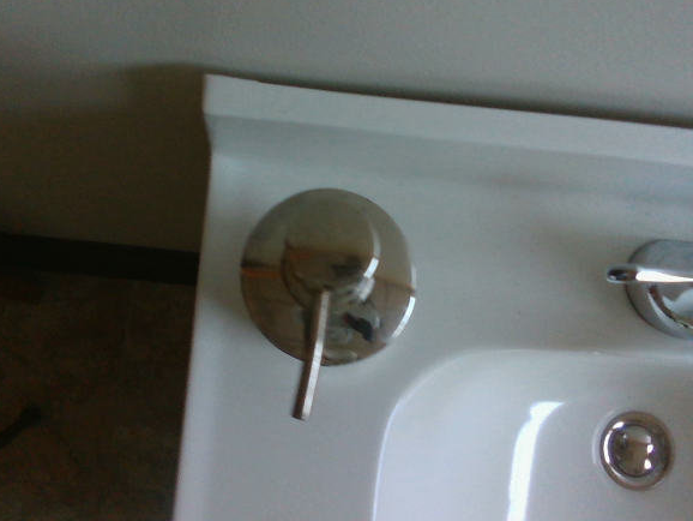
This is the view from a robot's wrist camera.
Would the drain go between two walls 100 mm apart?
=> Yes
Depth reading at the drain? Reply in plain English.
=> The range from the camera to the drain is 519 mm.
